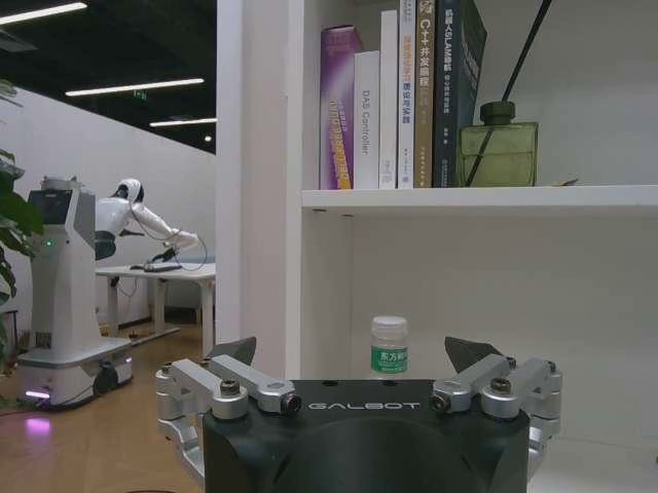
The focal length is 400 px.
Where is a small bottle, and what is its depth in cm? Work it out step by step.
Position in the image: (389, 362)
Edges: (371, 347), (406, 347)
Span in the image = 406 - 371 = 35 px
Physical span ≈ 3.8 cm
Depth = focal length * physical span / span in the image = 400 * 3.8 / 35 = 43.4 cm
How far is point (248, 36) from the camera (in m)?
0.709
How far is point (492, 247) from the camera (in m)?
0.600
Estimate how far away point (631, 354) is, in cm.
55.5
